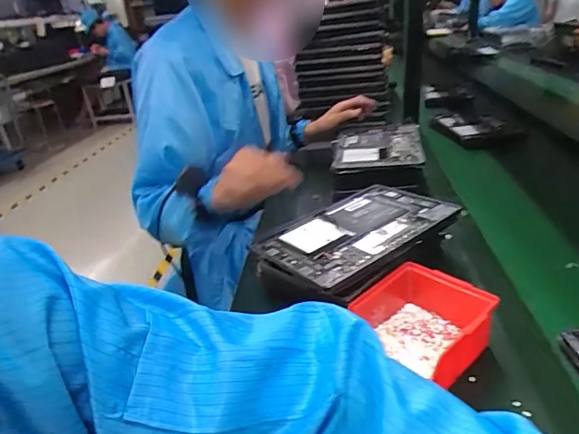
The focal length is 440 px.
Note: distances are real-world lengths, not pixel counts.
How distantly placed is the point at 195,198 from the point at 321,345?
0.42 m

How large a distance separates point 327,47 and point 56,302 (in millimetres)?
1153

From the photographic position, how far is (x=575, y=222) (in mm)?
937

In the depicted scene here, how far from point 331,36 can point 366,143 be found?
442mm

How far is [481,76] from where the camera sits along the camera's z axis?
2121mm

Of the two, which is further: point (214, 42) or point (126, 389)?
point (214, 42)

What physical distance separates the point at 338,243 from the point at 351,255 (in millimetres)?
36

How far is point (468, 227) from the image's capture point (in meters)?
0.67

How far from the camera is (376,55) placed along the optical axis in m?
1.22

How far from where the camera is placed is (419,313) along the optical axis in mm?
552

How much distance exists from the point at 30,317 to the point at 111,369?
0.05 m

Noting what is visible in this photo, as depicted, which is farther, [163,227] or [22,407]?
[163,227]

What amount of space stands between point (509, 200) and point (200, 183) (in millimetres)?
725

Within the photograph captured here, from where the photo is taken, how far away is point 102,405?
224 millimetres

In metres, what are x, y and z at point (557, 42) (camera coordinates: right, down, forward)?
(1.254, -0.819, 2.038)

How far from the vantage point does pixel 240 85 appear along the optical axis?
843mm

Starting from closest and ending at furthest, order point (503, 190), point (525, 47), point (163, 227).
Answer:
point (163, 227)
point (503, 190)
point (525, 47)

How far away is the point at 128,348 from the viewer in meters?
0.24

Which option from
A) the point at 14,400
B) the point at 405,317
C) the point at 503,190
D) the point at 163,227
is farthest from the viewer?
the point at 503,190

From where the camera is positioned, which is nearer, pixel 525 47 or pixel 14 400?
pixel 14 400

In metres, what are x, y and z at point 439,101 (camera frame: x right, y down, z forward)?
(0.512, -0.395, 1.492)

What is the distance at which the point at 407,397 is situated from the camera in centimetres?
26.1

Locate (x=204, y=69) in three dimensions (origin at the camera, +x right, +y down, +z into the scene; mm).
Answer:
(-152, -262, 776)
